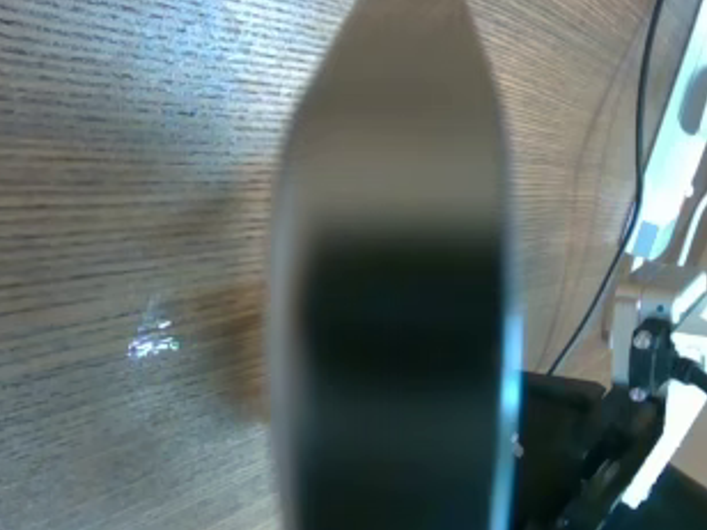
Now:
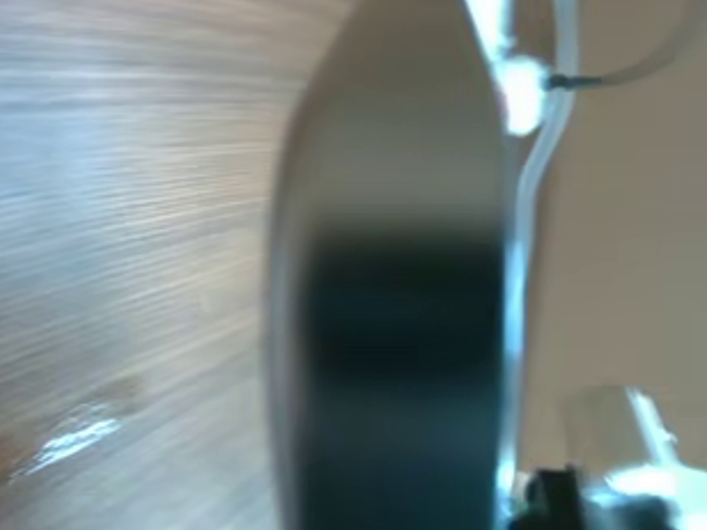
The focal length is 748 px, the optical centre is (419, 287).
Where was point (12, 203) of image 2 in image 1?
[316, 63]
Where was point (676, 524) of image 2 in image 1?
moved
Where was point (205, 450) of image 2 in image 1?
hidden
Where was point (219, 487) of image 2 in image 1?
hidden
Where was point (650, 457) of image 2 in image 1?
moved
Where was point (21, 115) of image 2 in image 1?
out of view
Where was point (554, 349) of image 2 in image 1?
hidden
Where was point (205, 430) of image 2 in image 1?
hidden
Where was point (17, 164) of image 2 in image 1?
[331, 26]
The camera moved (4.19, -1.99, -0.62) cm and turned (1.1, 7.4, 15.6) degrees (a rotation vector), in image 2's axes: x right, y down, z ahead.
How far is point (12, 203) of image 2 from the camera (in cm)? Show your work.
In image 1: (316, 63)
Lens distortion: small
Corrected for the turn = (316, 63) rotated by (-1.1, -7.4, -15.6) degrees = (160, 122)
Parallax in x = 160 − 12 = 148 px
Pixels from centre = 160 − 419 = -259 px
Depth = (focal length × move right − pixels from centre × move ahead) / parallax = (748 × 4.19 − (-259) × (-0.62)) / 148 = (3134.12 − 160.58) / 148 = 2973.54 / 148 = 20.1 cm
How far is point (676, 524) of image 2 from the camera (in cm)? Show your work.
In image 1: it moved, so can't triangulate
Depth by eye ≈ 21.1 cm
